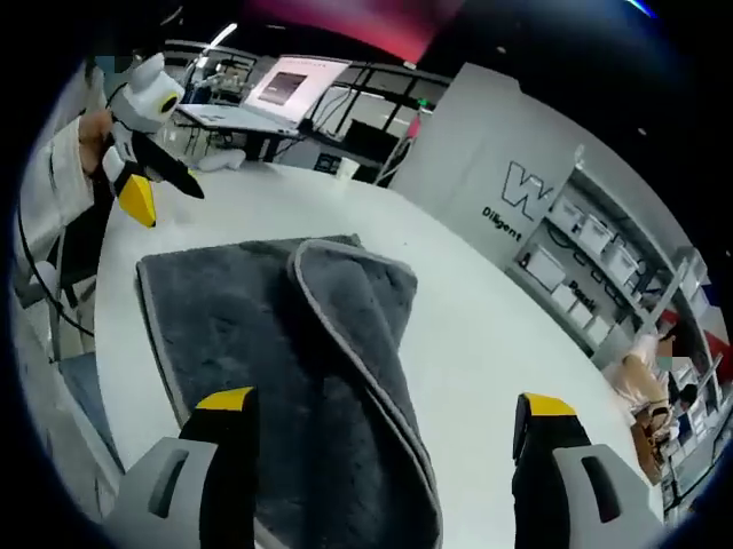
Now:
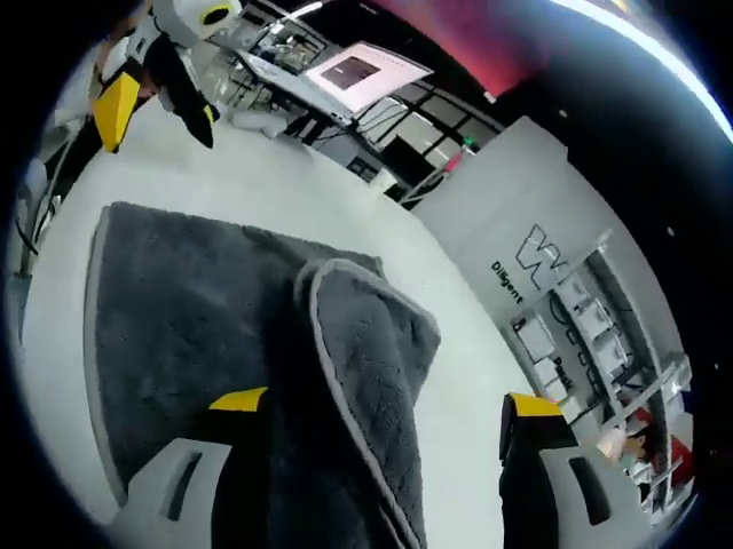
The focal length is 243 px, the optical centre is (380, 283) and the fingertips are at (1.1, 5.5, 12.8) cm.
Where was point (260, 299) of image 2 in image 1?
[266, 287]
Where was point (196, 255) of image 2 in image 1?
[215, 272]
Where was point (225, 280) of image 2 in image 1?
[238, 282]
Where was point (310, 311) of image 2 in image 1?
[298, 279]
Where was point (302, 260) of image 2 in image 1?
[288, 252]
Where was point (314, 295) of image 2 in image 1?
[298, 269]
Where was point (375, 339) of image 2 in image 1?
[356, 291]
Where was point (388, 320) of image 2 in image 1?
[364, 274]
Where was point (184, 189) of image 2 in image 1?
[191, 232]
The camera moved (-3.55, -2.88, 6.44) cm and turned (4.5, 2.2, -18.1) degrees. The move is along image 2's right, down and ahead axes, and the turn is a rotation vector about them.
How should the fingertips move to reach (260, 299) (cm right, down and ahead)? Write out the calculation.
Match in image 1: (266, 287)
Lens distortion: too large to triangulate
Estimated depth ≈ 16.2 cm
Right of the camera ≈ -8.8 cm
Down from the camera ≈ 1.1 cm
From the fingertips = (right, down, depth) − fingertips = (-8.8, 1.1, 16.2) − (1.1, 5.5, 12.8) = (-9.9, -4.4, 3.4) cm
Would closing now pinch that exact spot? no
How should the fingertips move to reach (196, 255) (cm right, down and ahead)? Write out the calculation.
Match in image 1: (215, 272)
Lens distortion: too large to triangulate
Estimated depth ≈ 13.4 cm
Right of the camera ≈ -13.0 cm
Down from the camera ≈ -2.0 cm
From the fingertips = (right, down, depth) − fingertips = (-13.0, -2.0, 13.4) − (1.1, 5.5, 12.8) = (-14.1, -7.5, 0.6) cm
Would closing now pinch that exact spot? no
